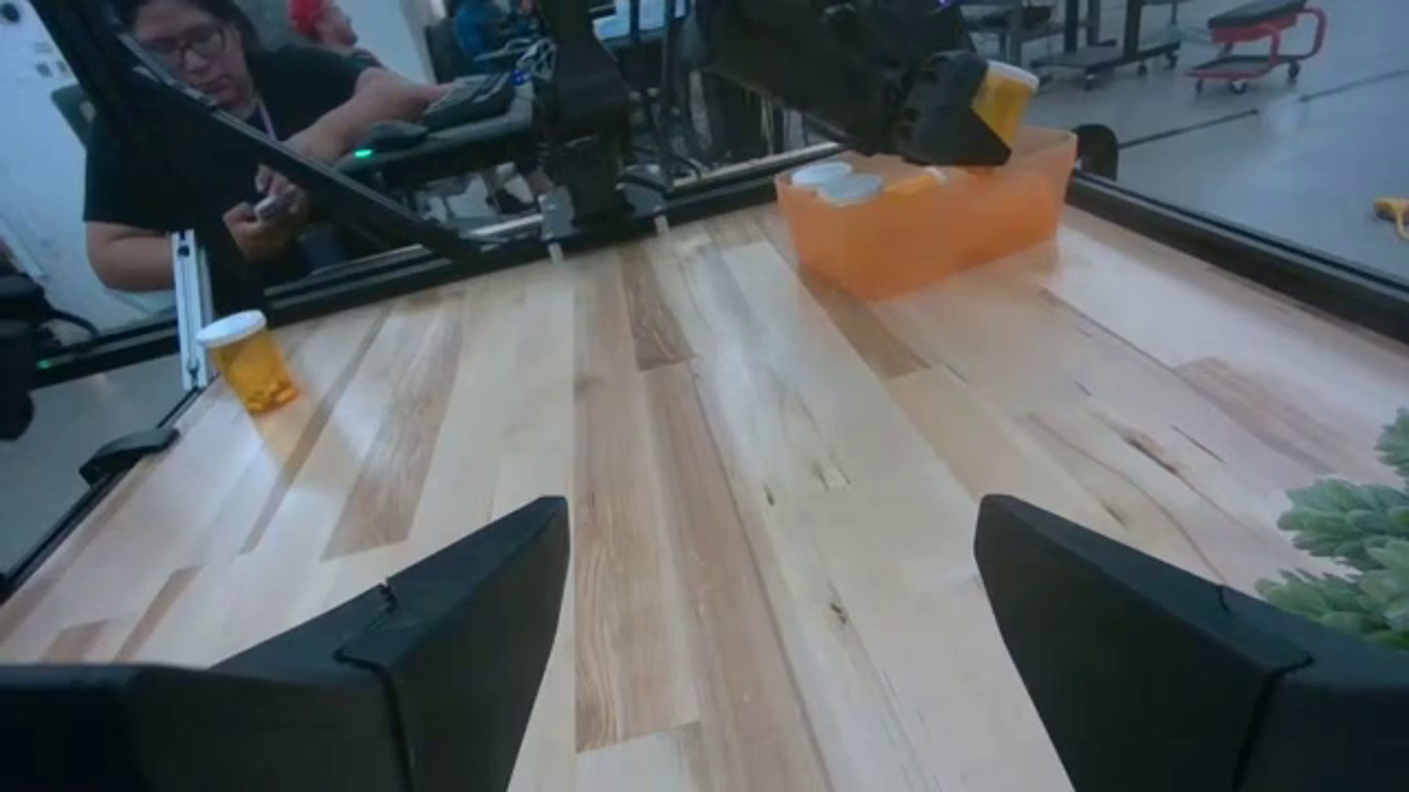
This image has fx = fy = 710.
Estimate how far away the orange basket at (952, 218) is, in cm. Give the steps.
Actual span ≈ 19.7 cm
Opposite edges: (790, 237), (1065, 197)
Span in the image = √((1065 − 790)² + (237 − 197)²) = 278 px
Depth = focal length × actual span / span in the image = 710 × 19.7 / 278 = 50.3 cm
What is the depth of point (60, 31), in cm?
56.0
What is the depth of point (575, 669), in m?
0.271
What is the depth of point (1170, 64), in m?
4.223
